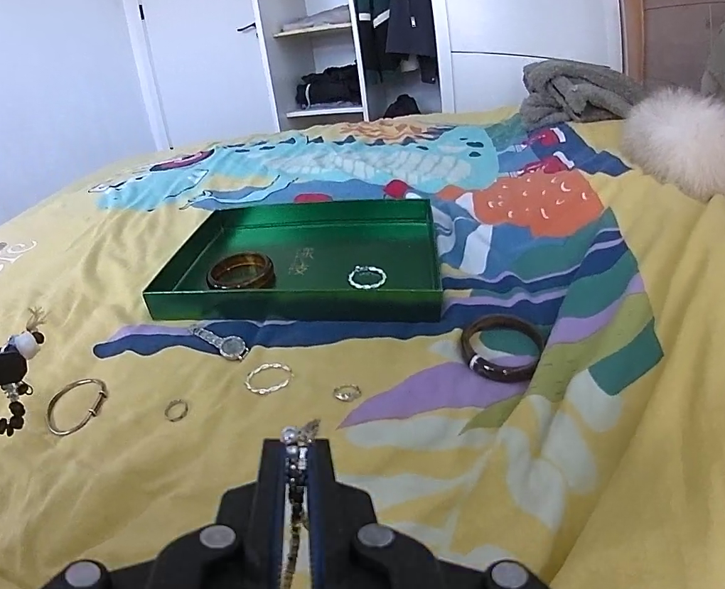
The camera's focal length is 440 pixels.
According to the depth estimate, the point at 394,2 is 1428 mm from the camera.
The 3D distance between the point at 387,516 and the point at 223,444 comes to 130 mm.
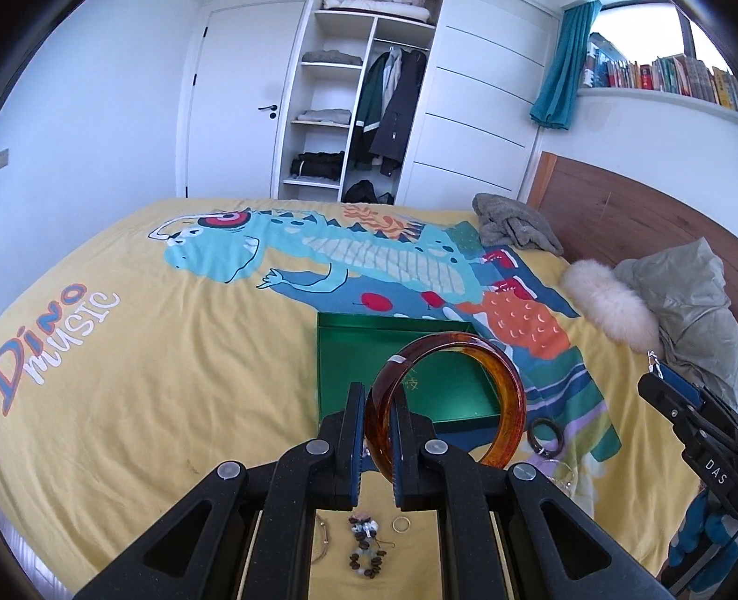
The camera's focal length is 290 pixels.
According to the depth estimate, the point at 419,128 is 1364 mm from the camera.
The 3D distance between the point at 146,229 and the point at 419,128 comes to 1382 mm.
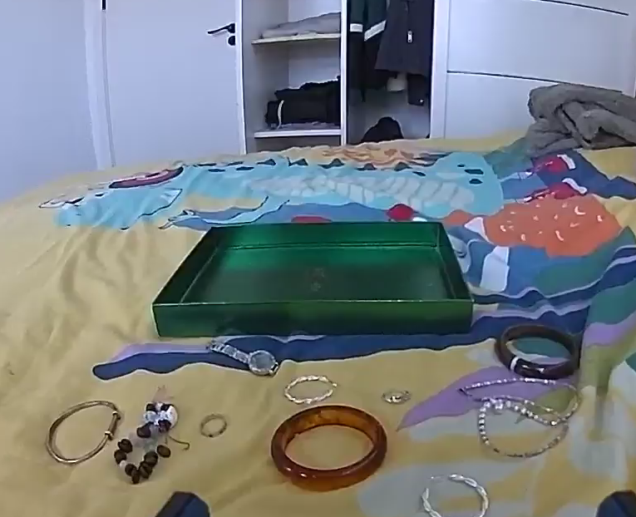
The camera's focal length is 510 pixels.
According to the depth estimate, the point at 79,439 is 359 mm from the camera.
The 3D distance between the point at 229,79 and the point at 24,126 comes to 1053 mm.
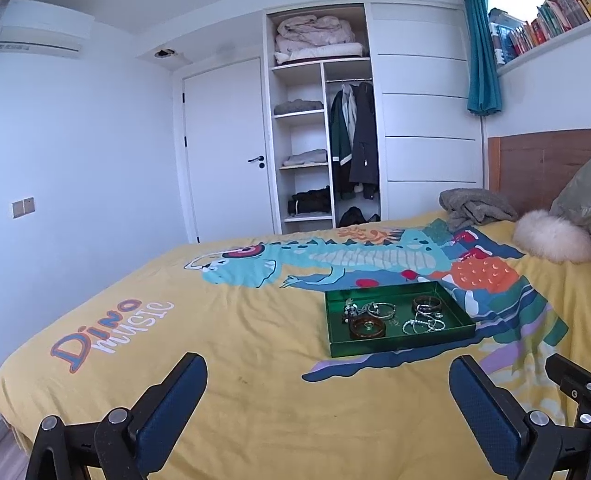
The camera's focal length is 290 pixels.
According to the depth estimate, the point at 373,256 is 982 mm from the camera.
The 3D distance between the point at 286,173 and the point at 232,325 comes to 1711 mm.
